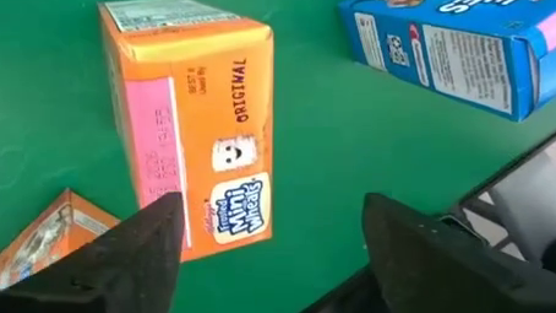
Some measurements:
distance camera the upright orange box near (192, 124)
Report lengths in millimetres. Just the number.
108

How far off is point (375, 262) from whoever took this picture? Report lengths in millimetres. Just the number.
102

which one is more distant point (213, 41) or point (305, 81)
point (305, 81)

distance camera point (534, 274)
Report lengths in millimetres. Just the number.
68

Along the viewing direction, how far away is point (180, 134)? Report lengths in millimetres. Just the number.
107

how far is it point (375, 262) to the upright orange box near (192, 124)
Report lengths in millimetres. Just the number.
59

